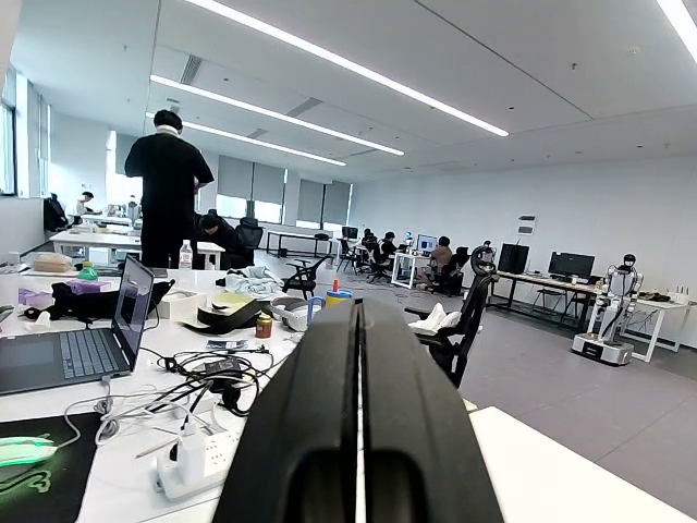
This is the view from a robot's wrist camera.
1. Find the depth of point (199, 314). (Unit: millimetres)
Somewhere near 1194 millimetres.
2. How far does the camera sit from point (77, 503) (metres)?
Roughly 0.431 metres from the viewpoint.
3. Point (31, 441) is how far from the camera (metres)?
It's roughly 0.487 metres from the lens.
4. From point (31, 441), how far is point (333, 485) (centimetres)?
About 68.0 centimetres, straight-line.
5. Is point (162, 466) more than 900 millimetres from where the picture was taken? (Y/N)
N
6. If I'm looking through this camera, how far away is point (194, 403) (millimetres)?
Around 654 millimetres.
